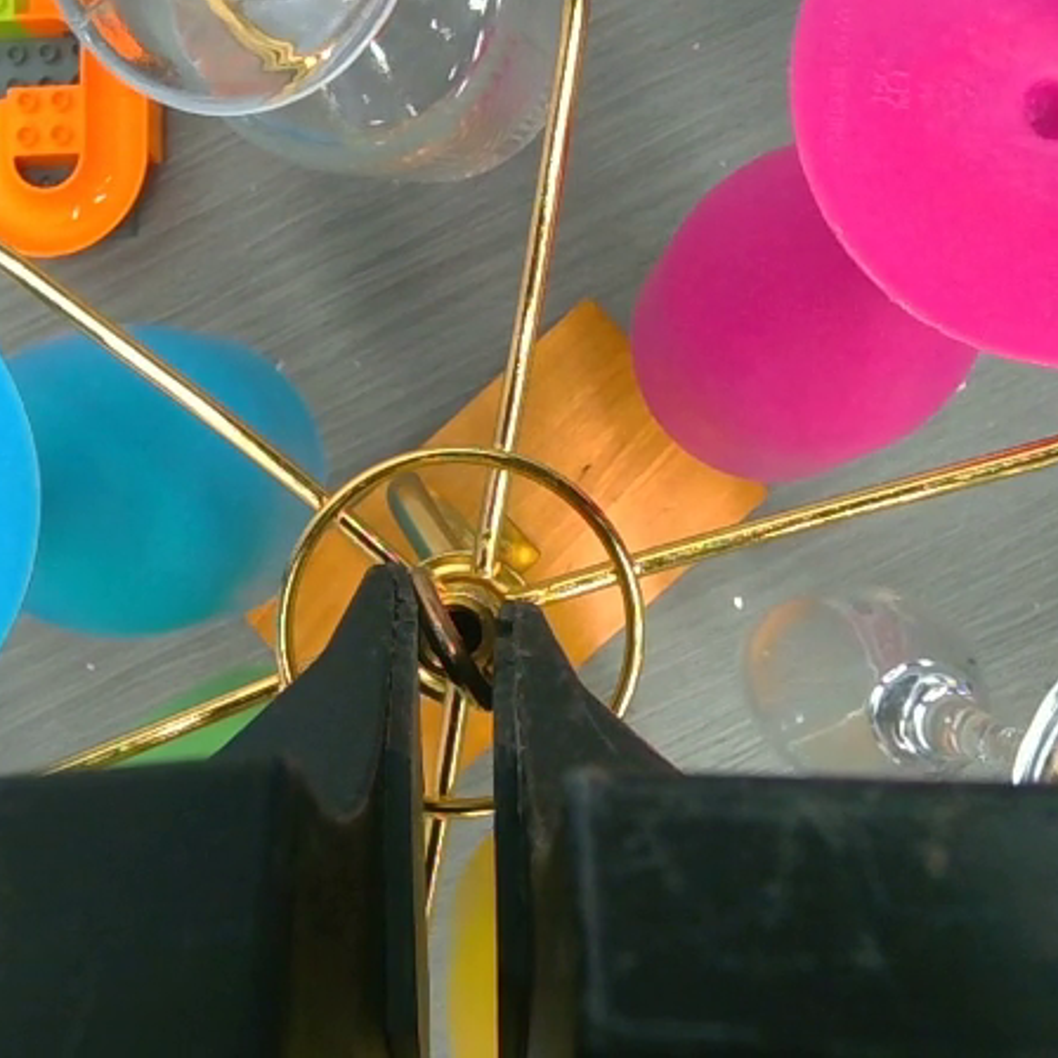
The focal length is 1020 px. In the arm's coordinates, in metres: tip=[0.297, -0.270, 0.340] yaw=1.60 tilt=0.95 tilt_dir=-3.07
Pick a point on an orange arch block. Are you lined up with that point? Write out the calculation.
Orange arch block: pixel (86, 126)
Going straight down, the gripper lands at: (518, 586)
Error right in the image ≈ -0.199 m
Error up in the image ≈ 0.211 m
Image right, in the arm's axes = (cos(yaw), sin(yaw)) = (cos(1.60), sin(1.60)) = (-0.029, 1.000)
Image up, in the arm's axes = (-sin(yaw), cos(yaw)) = (-1.000, -0.029)
Move = error right * image right + error up * image up = -0.199 * (-0.029, 1.000) + 0.211 * (-1.000, -0.029) = (-0.205, -0.205) m
Target = tip + move = (0.297, -0.270) + (-0.205, -0.205) = (0.092, -0.475) m
Length of the move = sqrt((-0.205)^2 + (-0.205)^2) = 0.290 m
Lined up (within 0.02 m)? 0.290 >= 0.02, so no
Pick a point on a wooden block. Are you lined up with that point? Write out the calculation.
Wooden block: pixel (593, 433)
Going straight down, the gripper lands at: (518, 586)
Error right in the image ≈ 0.034 m
Error up in the image ≈ 0.068 m
Image right, in the arm's axes = (cos(yaw), sin(yaw)) = (cos(1.60), sin(1.60)) = (-0.029, 1.000)
Image up, in the arm's axes = (-sin(yaw), cos(yaw)) = (-1.000, -0.029)
Move = error right * image right + error up * image up = 0.034 * (-0.029, 1.000) + 0.068 * (-1.000, -0.029) = (-0.069, 0.032) m
Target = tip + move = (0.297, -0.270) + (-0.069, 0.032) = (0.228, -0.238) m
Length of the move = sqrt((-0.069)^2 + 0.032^2) = 0.076 m
Lined up (within 0.02 m)? 0.076 >= 0.02, so no
